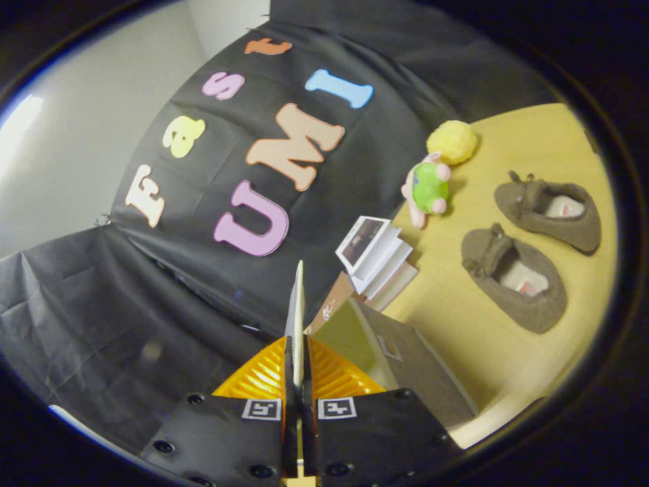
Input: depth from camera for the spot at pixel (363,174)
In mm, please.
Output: The camera is 885 mm from the spot at pixel (363,174).
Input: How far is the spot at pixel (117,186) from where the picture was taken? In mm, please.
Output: It's 898 mm away.
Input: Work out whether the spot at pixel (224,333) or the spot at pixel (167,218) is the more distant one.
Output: The farther one is the spot at pixel (167,218).
